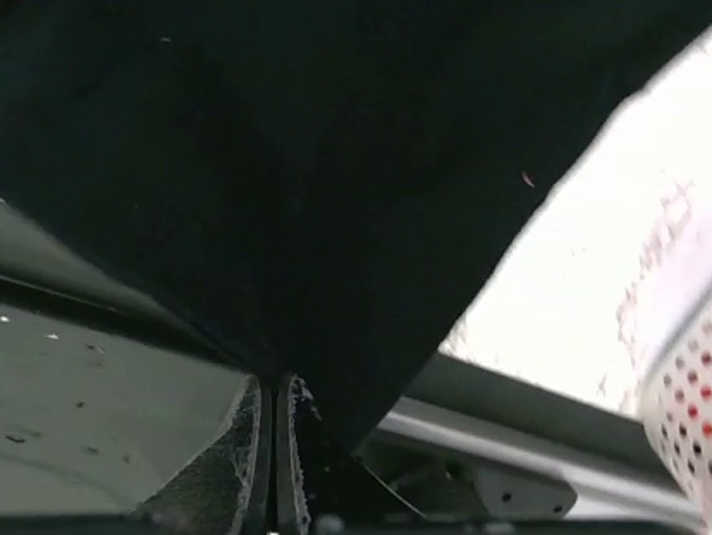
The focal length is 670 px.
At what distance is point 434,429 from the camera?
13.74 inches

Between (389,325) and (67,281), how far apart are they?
0.459 ft

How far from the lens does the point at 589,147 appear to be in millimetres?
303

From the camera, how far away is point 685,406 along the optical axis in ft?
1.130

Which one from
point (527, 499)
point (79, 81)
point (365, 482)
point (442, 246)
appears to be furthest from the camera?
point (527, 499)

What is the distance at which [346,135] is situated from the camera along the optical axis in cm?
27.0

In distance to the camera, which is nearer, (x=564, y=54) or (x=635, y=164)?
(x=564, y=54)

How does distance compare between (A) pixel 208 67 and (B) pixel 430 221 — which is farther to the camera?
(B) pixel 430 221

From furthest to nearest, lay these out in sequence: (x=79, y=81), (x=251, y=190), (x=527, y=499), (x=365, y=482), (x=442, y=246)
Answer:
(x=527, y=499)
(x=442, y=246)
(x=251, y=190)
(x=79, y=81)
(x=365, y=482)

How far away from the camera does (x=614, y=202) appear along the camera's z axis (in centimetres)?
32.1

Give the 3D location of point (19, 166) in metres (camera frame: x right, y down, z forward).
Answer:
(-0.115, -0.035, 0.221)

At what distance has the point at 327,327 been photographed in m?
0.296

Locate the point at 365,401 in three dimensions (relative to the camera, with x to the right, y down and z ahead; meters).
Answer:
(0.004, 0.064, 0.318)

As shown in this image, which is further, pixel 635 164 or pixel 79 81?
pixel 635 164

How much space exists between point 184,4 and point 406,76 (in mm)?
89

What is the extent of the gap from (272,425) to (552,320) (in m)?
0.258

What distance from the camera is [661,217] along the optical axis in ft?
1.096

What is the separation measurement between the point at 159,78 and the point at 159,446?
0.538 ft

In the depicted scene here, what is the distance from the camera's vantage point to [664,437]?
359 millimetres

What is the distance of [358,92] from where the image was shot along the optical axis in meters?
0.264

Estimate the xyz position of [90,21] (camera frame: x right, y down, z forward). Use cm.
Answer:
(-9.0, -8.3, 22.1)

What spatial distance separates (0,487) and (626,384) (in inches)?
12.72

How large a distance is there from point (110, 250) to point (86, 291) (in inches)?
1.12
